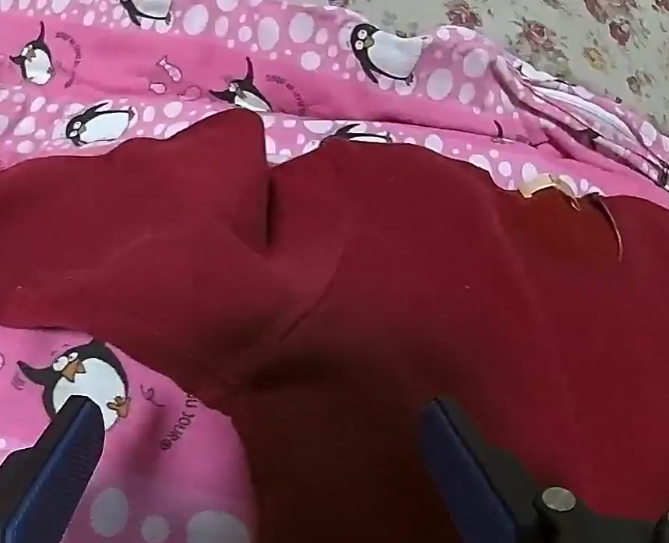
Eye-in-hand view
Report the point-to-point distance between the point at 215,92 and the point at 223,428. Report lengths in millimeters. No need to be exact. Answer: 270 mm
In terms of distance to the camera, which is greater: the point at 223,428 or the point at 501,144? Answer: The point at 501,144
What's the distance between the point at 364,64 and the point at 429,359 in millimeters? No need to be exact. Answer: 229 mm
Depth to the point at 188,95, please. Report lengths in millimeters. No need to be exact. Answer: 338 mm
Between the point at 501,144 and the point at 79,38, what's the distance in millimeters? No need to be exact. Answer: 340 mm
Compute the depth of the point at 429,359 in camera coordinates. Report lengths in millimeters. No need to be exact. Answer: 157 mm
